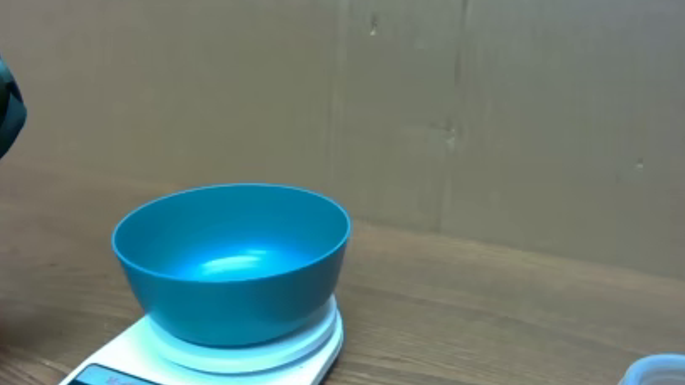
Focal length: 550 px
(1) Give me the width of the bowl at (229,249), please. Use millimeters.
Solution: 138 mm.
